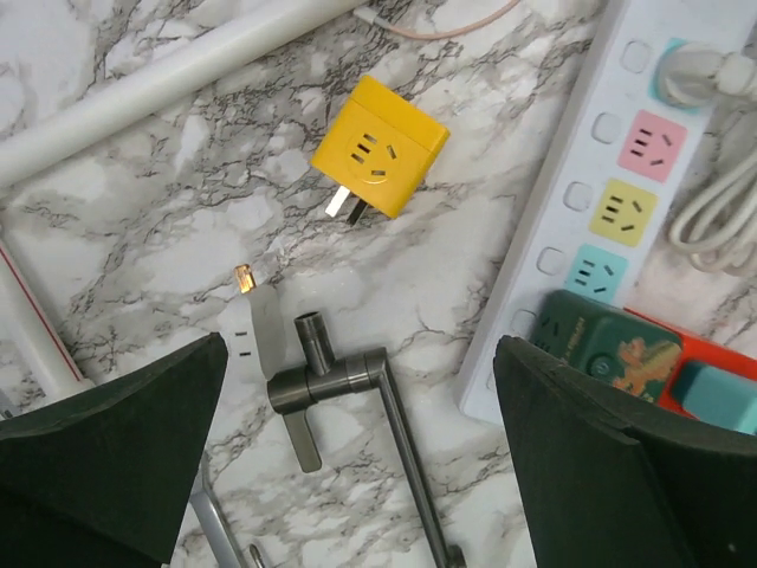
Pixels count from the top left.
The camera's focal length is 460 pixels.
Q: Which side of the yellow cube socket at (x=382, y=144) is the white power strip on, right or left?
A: Right
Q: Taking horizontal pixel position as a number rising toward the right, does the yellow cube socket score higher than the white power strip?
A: No
